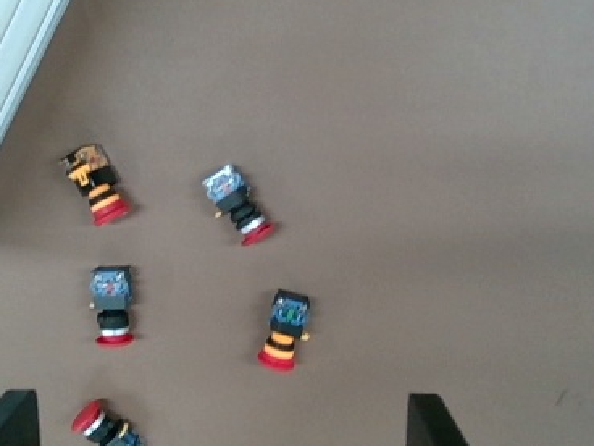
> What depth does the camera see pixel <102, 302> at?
~61.2 centimetres.
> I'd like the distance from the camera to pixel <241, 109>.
~60.9 centimetres.
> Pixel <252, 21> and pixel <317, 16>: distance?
~6.2 centimetres.
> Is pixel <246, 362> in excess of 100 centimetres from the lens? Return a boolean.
False
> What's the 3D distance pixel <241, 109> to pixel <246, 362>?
~26.1 centimetres.
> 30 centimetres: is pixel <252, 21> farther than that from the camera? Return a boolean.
True
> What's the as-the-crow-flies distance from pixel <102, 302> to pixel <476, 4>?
~46.6 centimetres.
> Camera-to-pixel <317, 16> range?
~59.6 centimetres.
